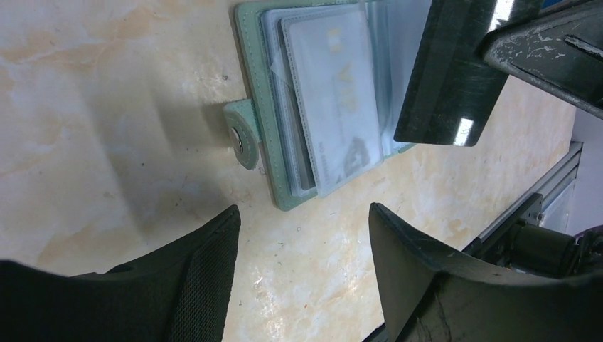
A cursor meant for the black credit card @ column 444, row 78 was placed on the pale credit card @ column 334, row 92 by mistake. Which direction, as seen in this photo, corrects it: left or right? right
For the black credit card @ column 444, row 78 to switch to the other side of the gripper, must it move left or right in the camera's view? left
